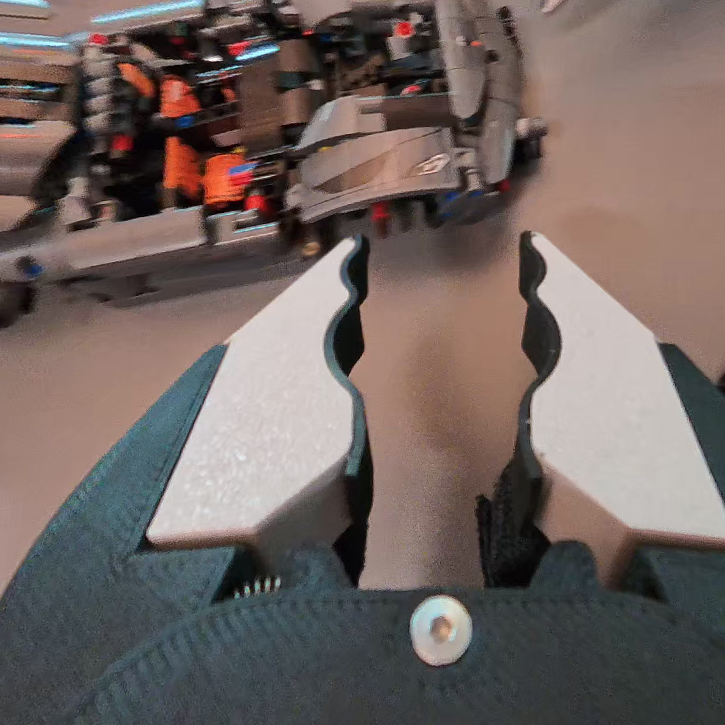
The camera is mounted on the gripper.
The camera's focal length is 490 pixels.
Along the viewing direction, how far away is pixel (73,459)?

about 23 centimetres

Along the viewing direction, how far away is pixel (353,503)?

about 8 centimetres

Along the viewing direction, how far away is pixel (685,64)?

about 17 centimetres

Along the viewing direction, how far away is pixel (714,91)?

about 17 centimetres

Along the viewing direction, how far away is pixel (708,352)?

about 16 centimetres

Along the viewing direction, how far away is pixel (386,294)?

about 20 centimetres

